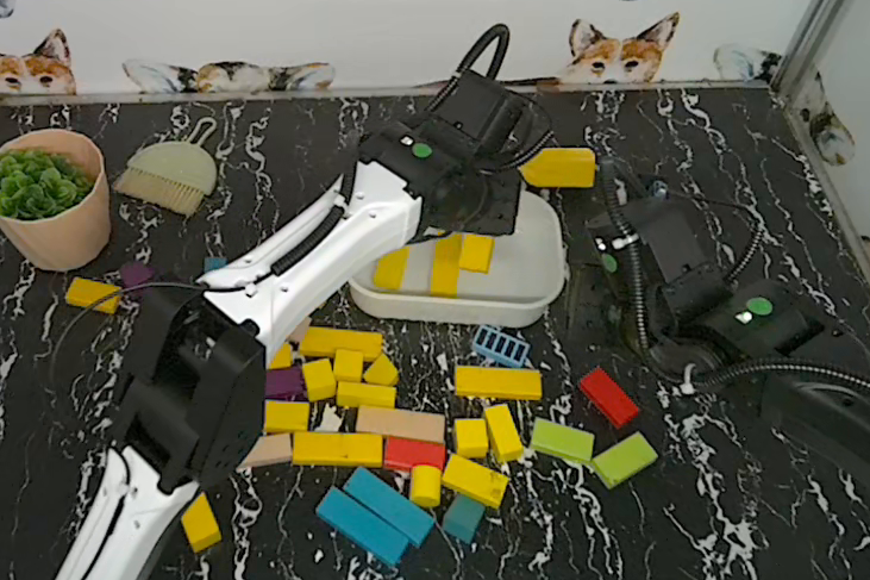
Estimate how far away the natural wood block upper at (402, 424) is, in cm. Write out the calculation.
True span ≈ 9.2 cm
Endpoints: (357, 418), (446, 429)
Span in pixels = √((446 - 357)² + (429 - 418)²) = 90 px
Focal length ≈ 890 px
Distance = focal length × true span / span in pixels = 890 × 9.2 / 90 = 91.0 cm
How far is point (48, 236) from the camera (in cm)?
97.7
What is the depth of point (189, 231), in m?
1.102
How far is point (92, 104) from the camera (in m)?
1.252
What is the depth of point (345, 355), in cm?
96.3
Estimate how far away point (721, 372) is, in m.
0.565
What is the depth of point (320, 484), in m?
0.889
